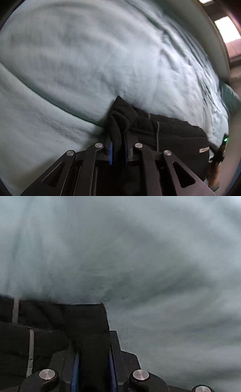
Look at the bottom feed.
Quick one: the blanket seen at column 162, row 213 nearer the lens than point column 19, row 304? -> nope
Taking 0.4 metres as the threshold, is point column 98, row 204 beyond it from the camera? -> nope
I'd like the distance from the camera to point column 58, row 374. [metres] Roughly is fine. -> Estimated at 0.07 metres.
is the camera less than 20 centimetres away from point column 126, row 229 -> yep
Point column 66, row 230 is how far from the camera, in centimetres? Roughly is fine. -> I'd say 14 centimetres.
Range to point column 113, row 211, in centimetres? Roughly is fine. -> 15 centimetres, roughly.
